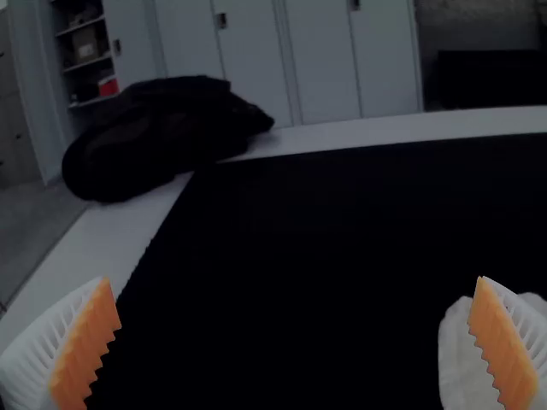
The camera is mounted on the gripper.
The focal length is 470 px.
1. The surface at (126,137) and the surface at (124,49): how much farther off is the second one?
2.19m
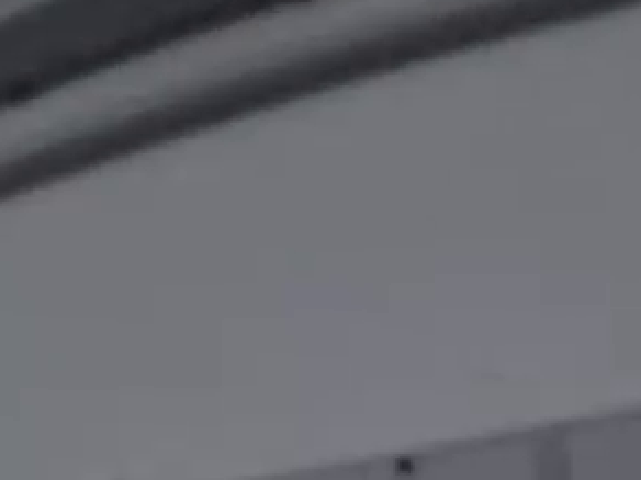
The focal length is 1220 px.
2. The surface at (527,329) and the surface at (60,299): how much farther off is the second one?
0.91m
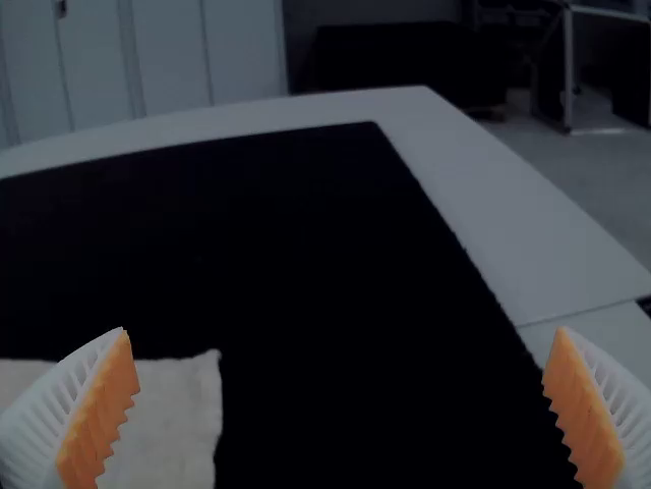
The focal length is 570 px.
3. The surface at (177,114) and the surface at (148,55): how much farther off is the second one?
2.08m
